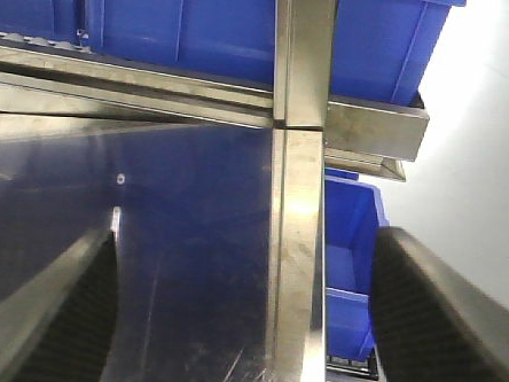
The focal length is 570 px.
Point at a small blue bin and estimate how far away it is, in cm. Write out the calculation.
Position in the image: (354, 212)
Endpoints: (356, 181), (356, 359)
Apparent span = 359 - 181 = 178 px
True span ≈ 40.3 cm
Distance from the camera = focal length * true span / apparent span = 570 * 40.3 / 178 = 129.1 cm
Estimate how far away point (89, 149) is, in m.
0.639
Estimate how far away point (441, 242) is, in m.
1.791
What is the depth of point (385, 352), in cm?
11.1
